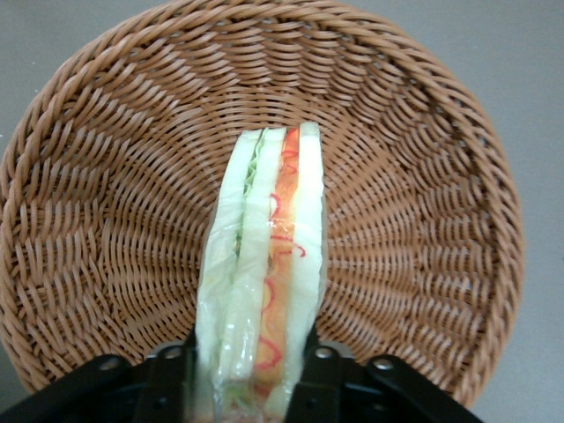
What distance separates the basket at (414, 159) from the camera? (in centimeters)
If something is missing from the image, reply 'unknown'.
21.4cm
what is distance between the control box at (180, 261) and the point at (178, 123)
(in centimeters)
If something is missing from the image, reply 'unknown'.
unknown
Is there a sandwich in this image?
Yep
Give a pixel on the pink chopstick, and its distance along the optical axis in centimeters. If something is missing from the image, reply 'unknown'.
unknown
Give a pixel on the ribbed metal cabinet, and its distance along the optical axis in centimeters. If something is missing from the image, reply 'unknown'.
unknown
